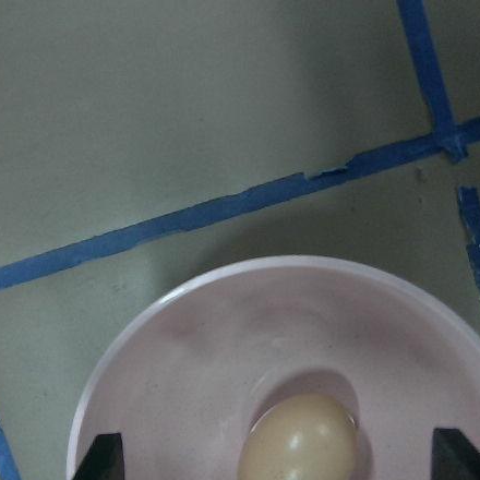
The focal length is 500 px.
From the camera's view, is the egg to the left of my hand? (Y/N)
N
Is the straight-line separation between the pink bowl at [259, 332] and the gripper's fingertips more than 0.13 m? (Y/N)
N
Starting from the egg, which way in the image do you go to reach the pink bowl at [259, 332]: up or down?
up
